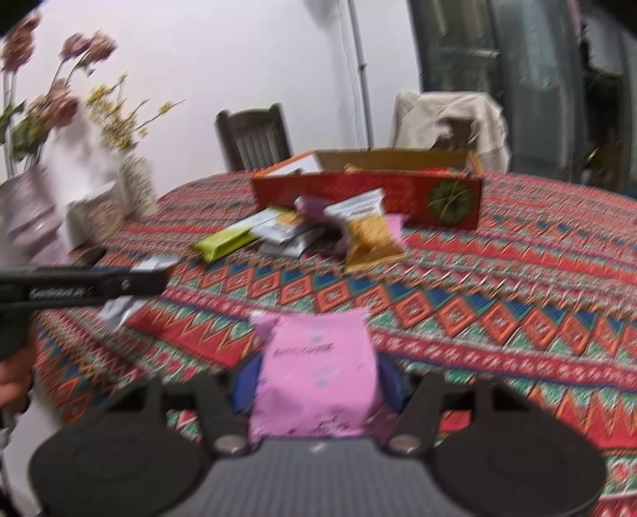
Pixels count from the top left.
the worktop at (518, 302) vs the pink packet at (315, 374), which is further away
worktop
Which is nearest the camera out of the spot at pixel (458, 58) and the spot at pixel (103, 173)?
spot at pixel (103, 173)
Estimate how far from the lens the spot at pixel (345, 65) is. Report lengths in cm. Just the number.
162.0
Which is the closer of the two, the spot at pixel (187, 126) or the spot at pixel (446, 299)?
spot at pixel (446, 299)
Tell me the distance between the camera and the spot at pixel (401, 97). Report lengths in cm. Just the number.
112.3
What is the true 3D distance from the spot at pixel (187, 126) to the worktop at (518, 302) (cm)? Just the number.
104.1
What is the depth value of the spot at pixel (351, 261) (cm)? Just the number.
29.1
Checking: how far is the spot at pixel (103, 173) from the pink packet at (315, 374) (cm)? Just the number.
83.3
